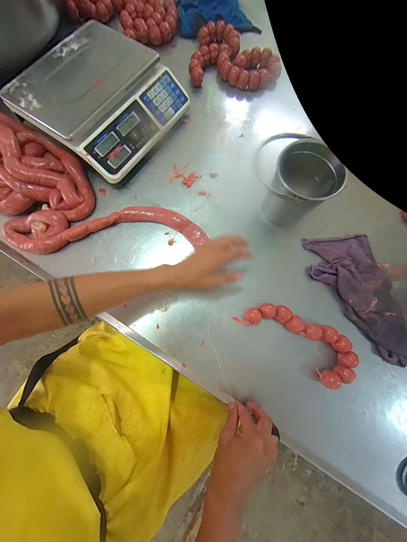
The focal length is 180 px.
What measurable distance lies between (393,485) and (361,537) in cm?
131.8

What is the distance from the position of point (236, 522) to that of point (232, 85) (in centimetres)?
95.0

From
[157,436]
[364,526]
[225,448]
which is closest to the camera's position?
[225,448]

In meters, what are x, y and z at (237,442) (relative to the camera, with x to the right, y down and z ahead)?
(0.055, 0.274, 0.293)

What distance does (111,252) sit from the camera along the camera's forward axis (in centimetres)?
45.4

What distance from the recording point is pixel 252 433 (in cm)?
29.7

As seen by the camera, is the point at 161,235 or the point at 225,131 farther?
the point at 225,131

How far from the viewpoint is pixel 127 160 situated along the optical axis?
1.512 ft

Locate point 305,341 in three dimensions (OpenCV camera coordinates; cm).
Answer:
(23.0, 16.0, 41.5)

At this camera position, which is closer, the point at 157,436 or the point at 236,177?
the point at 157,436

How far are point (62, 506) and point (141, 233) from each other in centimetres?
44.3

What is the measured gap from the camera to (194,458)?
353 mm

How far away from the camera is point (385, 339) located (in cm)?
39.6

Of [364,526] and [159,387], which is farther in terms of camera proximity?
[364,526]

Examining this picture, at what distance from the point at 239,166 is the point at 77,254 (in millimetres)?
478

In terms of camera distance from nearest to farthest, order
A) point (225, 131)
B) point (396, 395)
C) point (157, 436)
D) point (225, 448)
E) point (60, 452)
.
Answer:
1. point (60, 452)
2. point (225, 448)
3. point (157, 436)
4. point (396, 395)
5. point (225, 131)

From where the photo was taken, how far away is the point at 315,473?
1.066 meters

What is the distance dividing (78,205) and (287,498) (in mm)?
1746

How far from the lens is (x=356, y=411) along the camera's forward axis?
39.6 centimetres

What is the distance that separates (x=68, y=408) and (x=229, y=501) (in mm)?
289

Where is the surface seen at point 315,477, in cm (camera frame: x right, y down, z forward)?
(64.9, 119.8, 106.2)

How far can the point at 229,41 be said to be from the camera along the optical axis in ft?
1.843

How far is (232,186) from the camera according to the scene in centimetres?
48.6
